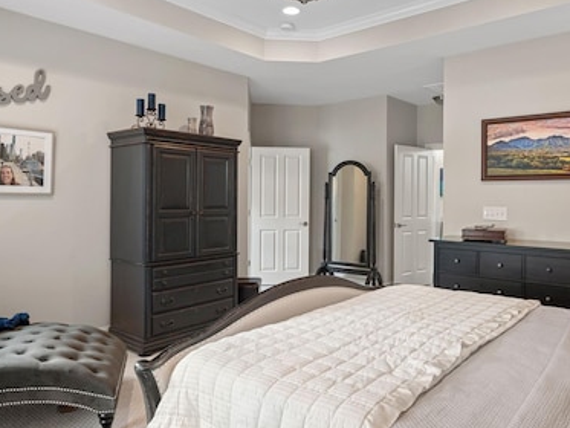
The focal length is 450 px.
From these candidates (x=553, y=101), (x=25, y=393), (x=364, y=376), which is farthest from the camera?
(x=553, y=101)

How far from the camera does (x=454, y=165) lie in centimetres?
428

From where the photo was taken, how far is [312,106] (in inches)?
263

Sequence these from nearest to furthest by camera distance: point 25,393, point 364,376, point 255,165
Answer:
point 364,376, point 25,393, point 255,165

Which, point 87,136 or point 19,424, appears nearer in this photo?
point 19,424

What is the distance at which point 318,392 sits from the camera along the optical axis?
131 cm

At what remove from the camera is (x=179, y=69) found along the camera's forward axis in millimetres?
4591

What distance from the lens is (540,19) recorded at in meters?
3.32

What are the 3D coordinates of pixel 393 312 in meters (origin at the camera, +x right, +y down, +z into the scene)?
(0.52, 0.47, 2.16)

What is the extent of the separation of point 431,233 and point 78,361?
212 inches

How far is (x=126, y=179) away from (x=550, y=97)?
12.1 feet

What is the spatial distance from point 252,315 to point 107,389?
0.99 metres

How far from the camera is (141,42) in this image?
410cm

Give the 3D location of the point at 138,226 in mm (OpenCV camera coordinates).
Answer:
(-1212, 100, 3803)

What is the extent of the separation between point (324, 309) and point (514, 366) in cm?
93

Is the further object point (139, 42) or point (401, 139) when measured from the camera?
point (401, 139)

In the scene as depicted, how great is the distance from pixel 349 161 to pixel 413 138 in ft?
3.66

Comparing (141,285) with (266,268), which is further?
(266,268)

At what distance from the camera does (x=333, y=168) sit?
21.4 feet

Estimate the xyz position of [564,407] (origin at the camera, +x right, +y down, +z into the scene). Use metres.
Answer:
(0.77, 0.53, 1.24)

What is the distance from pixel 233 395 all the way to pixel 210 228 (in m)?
2.88

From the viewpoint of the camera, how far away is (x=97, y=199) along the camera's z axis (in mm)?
4074

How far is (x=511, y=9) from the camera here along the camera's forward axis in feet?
10.9
